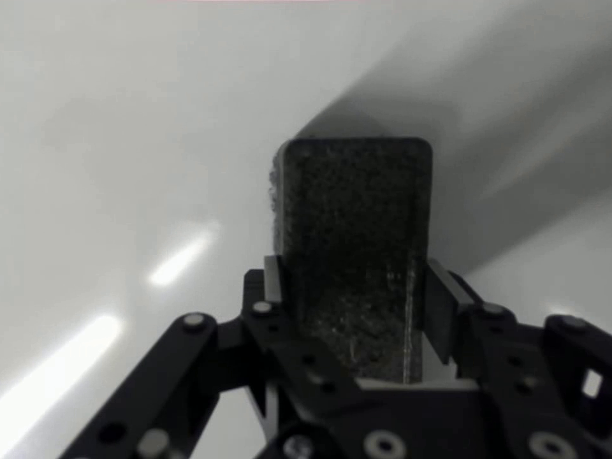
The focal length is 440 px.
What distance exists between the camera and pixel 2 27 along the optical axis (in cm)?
16.8

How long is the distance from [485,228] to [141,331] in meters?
0.15

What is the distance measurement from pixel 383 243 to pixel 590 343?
61mm

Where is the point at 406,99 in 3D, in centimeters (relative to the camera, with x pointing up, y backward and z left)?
(5.0, -17.2, -3.8)

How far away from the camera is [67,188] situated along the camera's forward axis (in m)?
0.18

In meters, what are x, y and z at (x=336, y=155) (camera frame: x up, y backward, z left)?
(0.024, -0.145, -0.010)

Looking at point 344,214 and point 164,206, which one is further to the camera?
point 164,206

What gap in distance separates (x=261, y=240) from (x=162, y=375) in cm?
9.6

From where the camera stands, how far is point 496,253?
0.603 feet

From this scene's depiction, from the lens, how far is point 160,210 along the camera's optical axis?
183 millimetres

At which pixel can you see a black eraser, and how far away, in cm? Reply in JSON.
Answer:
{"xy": [357, 210], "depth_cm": 14.8}

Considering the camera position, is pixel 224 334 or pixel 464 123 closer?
pixel 224 334

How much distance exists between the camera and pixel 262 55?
17.0 cm

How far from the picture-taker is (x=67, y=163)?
18.0 cm

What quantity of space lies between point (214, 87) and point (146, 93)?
29mm

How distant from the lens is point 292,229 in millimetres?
147

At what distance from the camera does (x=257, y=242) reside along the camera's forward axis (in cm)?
18.5

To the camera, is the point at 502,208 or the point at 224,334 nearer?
the point at 224,334
